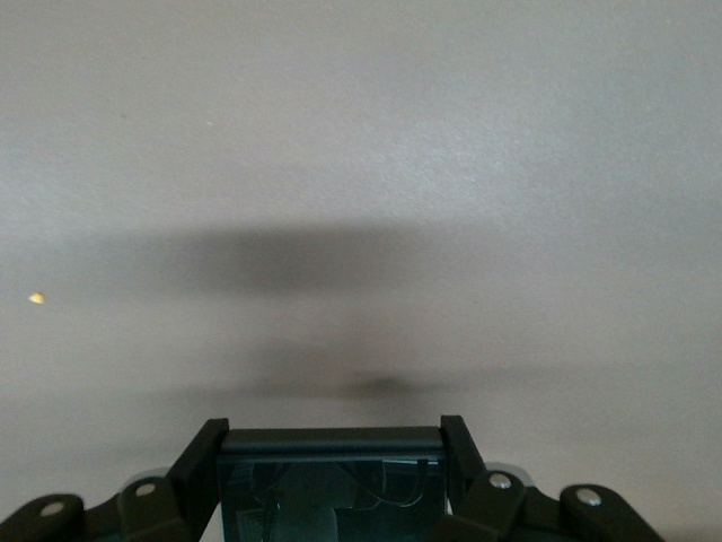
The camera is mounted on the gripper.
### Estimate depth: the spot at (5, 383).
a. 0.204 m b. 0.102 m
a

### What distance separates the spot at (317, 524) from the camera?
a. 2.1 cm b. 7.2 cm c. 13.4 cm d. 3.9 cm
c

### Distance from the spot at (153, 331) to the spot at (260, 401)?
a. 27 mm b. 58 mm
b

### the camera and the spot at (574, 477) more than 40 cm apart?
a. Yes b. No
b

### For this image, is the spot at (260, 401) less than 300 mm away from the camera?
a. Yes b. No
a

